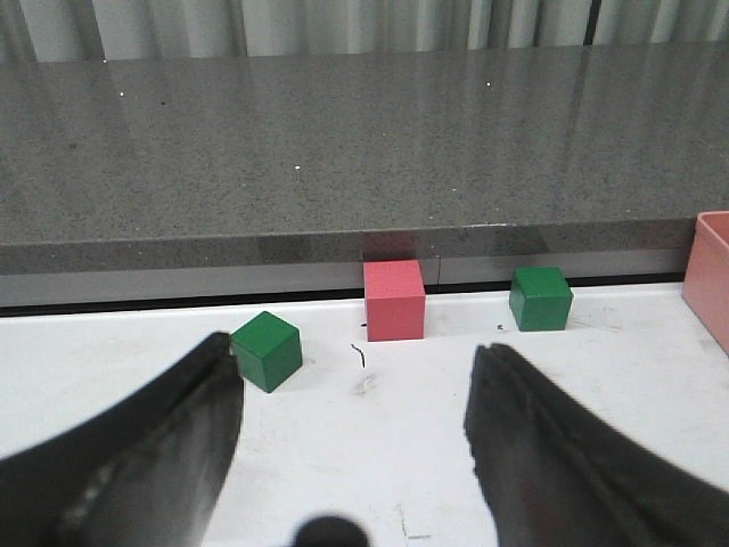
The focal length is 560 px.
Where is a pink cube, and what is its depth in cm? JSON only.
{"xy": [393, 282], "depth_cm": 56.8}
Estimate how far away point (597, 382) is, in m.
0.53
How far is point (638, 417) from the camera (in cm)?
50.0
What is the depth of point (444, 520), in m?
0.43
